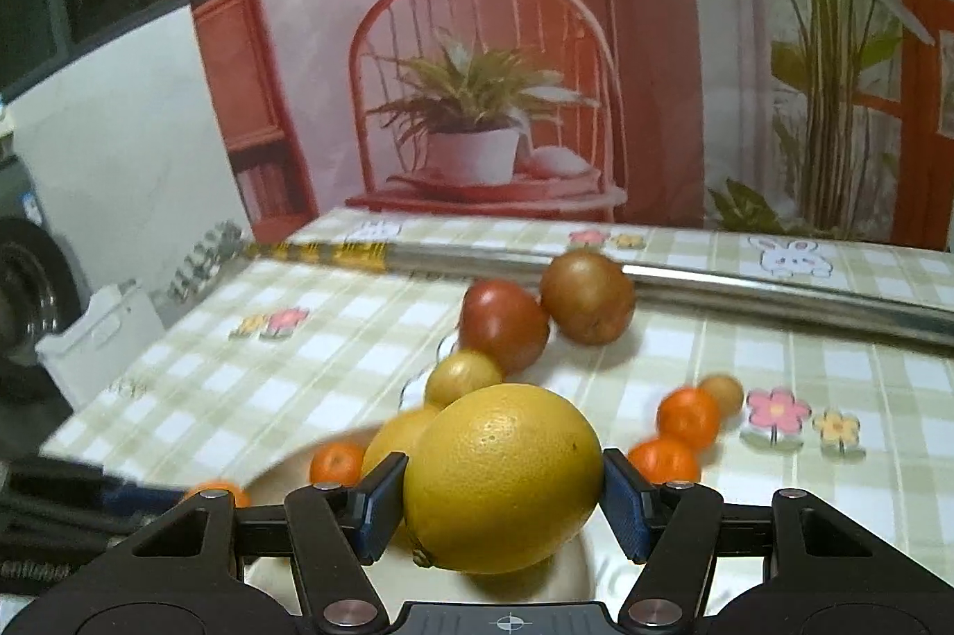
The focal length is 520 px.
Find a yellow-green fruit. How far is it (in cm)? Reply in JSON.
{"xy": [398, 435], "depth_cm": 23.4}
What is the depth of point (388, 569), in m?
0.228
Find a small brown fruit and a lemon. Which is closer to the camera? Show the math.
Small brown fruit: at (588, 294), depth ≈ 32.5 cm
Lemon: at (502, 476), depth ≈ 11.5 cm
Comparison: 11.5 < 32.5
Closer: lemon
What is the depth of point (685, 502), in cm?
8.9
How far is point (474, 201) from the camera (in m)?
0.779
